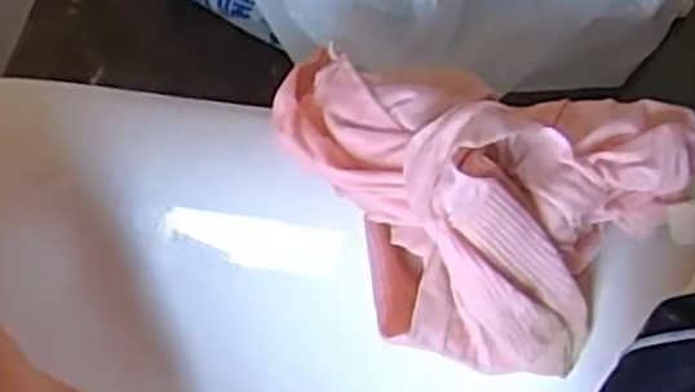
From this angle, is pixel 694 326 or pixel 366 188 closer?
pixel 694 326

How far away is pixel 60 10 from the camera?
526 millimetres

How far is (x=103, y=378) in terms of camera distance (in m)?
0.38

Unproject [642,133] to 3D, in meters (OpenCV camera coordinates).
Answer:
(0.101, -0.021, 0.314)

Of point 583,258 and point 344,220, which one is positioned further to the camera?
point 344,220

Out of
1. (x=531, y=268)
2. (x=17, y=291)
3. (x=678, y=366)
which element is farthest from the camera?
(x=17, y=291)

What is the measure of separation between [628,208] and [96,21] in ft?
1.09

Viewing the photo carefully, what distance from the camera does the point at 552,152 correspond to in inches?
12.17

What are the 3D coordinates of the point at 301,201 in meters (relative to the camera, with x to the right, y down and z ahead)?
(-0.020, 0.002, 0.385)

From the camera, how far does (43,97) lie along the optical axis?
0.37 m

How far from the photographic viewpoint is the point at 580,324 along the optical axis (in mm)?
333

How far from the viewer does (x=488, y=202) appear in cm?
28.8

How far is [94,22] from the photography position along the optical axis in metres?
0.53

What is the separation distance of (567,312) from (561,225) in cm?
3.6

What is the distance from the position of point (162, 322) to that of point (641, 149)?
0.21m

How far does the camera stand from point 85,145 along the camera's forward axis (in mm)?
374

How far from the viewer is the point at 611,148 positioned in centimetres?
31.2

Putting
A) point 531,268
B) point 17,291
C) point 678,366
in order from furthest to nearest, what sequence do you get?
point 17,291
point 531,268
point 678,366

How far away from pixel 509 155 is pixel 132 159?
0.16 meters

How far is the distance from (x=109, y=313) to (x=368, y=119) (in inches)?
5.93

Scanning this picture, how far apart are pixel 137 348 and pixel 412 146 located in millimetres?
161

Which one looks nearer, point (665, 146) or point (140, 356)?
point (665, 146)

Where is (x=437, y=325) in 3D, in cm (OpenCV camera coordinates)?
(3.0, 4.4, 30.9)
